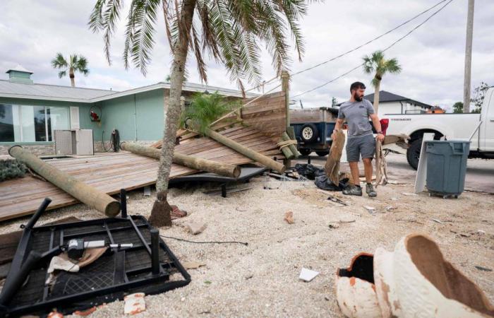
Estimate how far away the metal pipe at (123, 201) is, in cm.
338.3
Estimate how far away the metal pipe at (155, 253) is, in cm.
212.7
